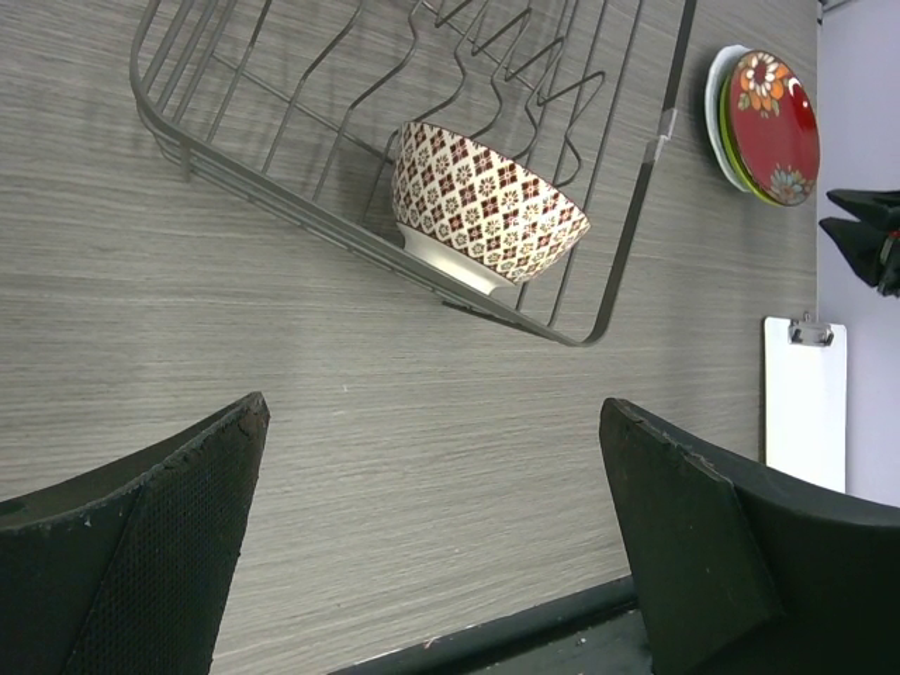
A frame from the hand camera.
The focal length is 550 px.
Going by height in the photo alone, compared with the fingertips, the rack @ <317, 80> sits higher.
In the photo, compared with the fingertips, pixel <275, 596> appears lower.
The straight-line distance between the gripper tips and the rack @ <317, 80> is 265 mm.
